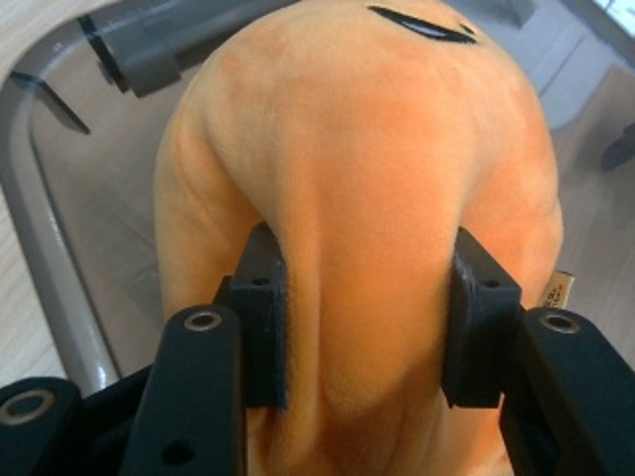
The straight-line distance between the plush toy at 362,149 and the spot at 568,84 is 25 cm.
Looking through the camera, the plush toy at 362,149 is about 8 cm away.
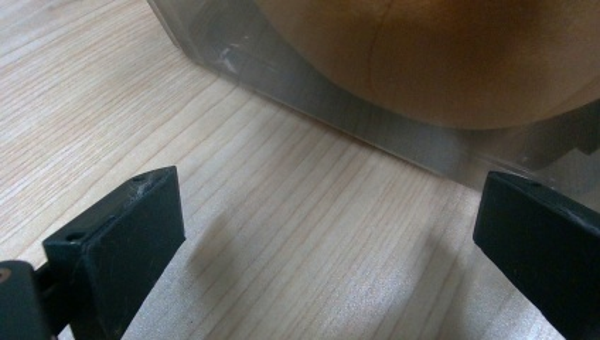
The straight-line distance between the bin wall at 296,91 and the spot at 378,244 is 6 cm.
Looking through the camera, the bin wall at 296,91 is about 12 cm away.
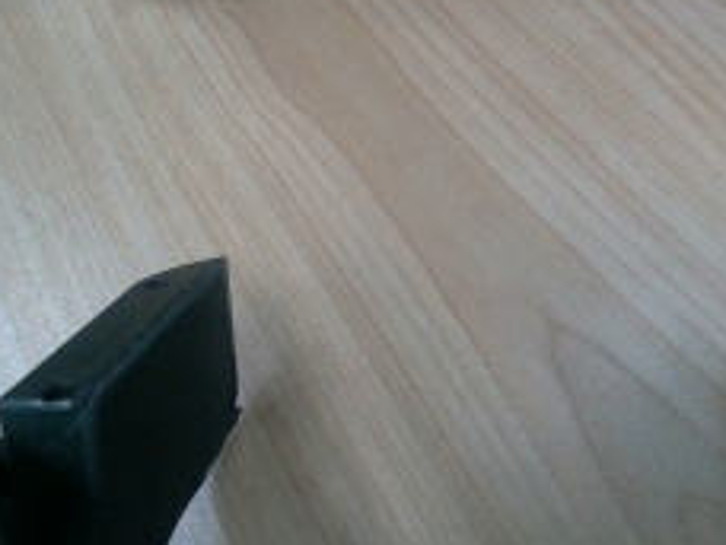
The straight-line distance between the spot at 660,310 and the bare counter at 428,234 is 4 cm.
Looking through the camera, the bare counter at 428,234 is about 12 cm away.
